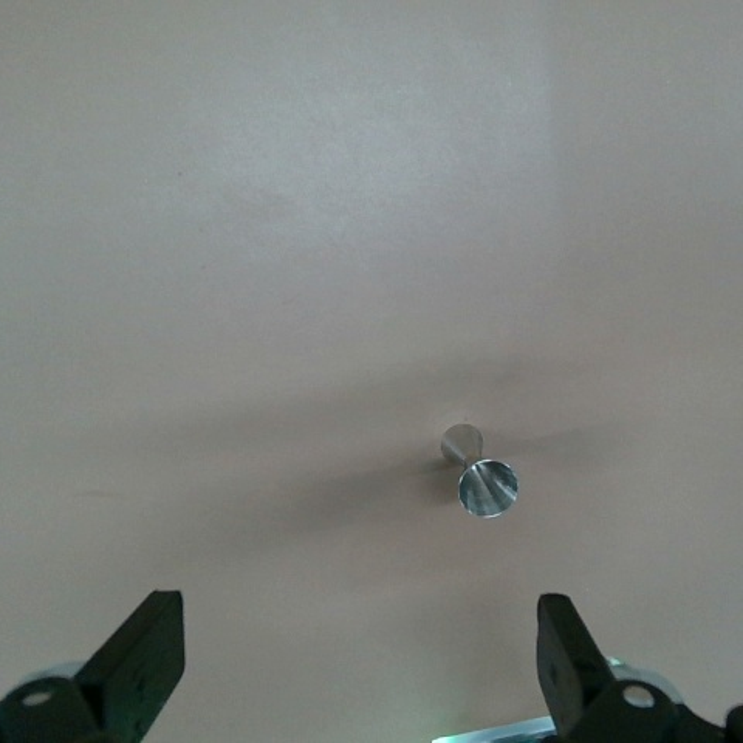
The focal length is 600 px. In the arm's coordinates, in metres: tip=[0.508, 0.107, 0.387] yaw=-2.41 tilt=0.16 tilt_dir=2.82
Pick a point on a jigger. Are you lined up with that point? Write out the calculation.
Jigger: pixel (486, 483)
Spot straight below the gripper: (355, 349)
Offset right in the picture: about 0.098 m
Offset up in the picture: about -0.090 m
Picture right, in the arm's axes = (cos(yaw), sin(yaw)) = (cos(-2.41), sin(-2.41)) = (-0.744, -0.668)
Picture up, in the arm's axes = (-sin(yaw), cos(yaw)) = (0.668, -0.744)
Move = offset right * picture right + offset up * picture up = 0.098 * (-0.744, -0.668) + (-0.090) * (0.668, -0.744) = (-0.133, 0.001) m
Goal = tip + move = (0.508, 0.107) + (-0.133, 0.001) = (0.375, 0.108) m
Distance to move = sqrt((-0.133)^2 + 0.001^2) = 0.133 m
Lined up (within 0.02 m)? 0.133 >= 0.02, so no
